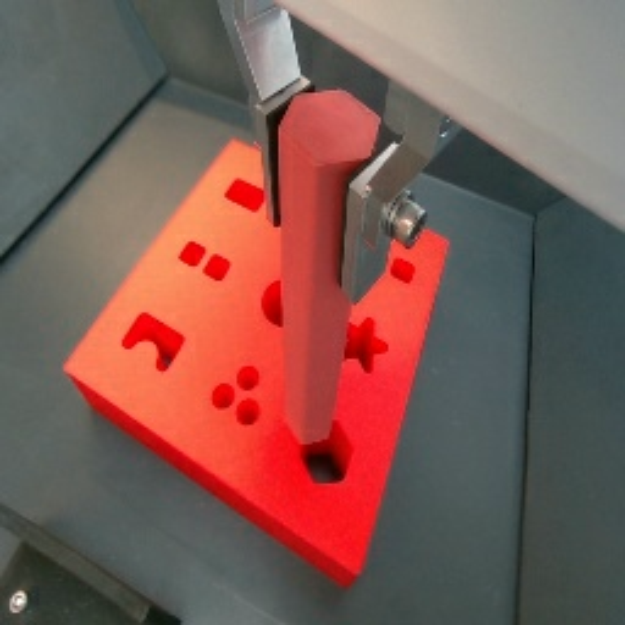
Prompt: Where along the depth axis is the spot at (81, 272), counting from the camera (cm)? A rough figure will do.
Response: 37 centimetres

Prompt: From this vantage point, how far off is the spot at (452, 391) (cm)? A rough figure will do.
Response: 33 centimetres

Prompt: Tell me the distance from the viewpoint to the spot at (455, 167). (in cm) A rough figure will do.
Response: 44 centimetres

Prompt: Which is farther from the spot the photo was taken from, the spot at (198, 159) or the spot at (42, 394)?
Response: the spot at (198, 159)

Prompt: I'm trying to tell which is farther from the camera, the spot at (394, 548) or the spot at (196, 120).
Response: the spot at (196, 120)

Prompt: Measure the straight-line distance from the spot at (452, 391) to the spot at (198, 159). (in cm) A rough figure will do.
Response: 34 centimetres

